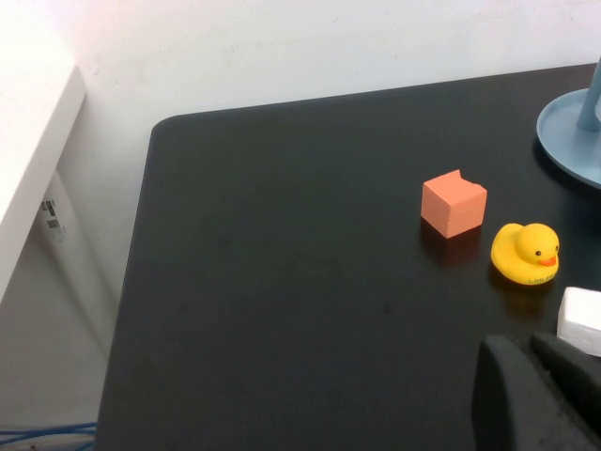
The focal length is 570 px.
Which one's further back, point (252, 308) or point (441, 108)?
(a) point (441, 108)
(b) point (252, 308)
a
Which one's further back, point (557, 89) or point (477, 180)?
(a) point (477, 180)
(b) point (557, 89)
b
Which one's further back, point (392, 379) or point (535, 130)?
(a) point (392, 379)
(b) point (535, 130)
b
